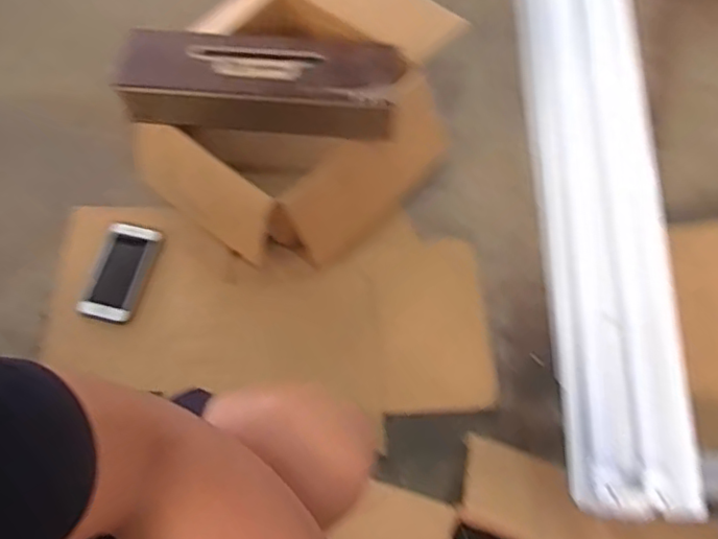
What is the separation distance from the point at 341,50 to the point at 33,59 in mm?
805

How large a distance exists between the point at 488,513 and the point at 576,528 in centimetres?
9.5

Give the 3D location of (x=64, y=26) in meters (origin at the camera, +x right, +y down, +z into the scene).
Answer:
(-0.631, -0.520, 1.354)

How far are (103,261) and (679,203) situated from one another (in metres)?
0.878

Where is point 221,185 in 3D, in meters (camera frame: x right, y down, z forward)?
(-0.211, -0.129, 0.991)

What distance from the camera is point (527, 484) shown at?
764mm

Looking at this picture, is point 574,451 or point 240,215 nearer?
point 574,451

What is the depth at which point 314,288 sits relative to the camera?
3.157 ft

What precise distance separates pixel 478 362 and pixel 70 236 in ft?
2.175

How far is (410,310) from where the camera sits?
37.60 inches

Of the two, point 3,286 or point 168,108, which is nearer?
point 168,108

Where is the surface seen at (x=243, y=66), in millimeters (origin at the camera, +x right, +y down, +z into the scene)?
(-157, -277, 878)

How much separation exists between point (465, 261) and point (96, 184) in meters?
0.604

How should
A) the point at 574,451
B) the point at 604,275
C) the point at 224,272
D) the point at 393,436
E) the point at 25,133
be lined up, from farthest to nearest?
1. the point at 25,133
2. the point at 224,272
3. the point at 393,436
4. the point at 604,275
5. the point at 574,451

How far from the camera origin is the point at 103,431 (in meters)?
0.340

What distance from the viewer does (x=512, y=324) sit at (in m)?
0.937

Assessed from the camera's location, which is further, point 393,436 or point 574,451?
point 393,436

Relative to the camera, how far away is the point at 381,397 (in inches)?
35.64

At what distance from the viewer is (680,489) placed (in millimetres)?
675

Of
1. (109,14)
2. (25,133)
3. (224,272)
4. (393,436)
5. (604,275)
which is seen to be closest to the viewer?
(604,275)

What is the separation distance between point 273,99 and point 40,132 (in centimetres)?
49.3

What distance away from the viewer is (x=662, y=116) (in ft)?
3.658

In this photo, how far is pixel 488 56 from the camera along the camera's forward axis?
1.177 m
